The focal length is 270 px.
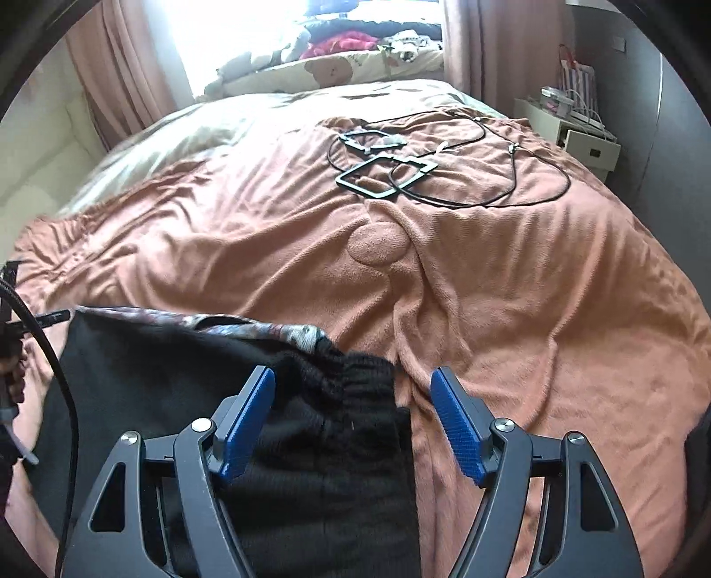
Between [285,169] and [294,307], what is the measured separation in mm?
254

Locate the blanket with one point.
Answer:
(510, 289)

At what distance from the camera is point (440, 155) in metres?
0.334

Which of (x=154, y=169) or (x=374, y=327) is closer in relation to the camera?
(x=374, y=327)

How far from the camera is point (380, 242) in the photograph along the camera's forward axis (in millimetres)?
226

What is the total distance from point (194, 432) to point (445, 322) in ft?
0.585

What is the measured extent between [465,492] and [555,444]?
0.314ft

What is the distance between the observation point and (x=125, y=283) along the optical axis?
267 mm

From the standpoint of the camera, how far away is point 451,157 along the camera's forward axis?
0.326 metres

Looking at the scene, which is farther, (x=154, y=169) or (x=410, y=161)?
(x=154, y=169)

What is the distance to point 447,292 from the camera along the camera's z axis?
20.3 centimetres

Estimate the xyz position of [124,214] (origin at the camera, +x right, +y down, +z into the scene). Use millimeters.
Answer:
(-517, -190, 439)

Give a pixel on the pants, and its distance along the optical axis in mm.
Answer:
[177, 382], 175 mm

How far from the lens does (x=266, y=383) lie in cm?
10.5

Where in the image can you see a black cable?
(53, 355)

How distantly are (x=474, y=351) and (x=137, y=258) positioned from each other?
1.329 feet

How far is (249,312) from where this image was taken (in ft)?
0.736

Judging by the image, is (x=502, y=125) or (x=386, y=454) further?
(x=502, y=125)

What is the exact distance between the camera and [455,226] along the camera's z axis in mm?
219

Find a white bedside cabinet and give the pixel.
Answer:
[577, 133]

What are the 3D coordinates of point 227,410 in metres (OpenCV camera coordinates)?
(-0.043, 0.039, 0.082)
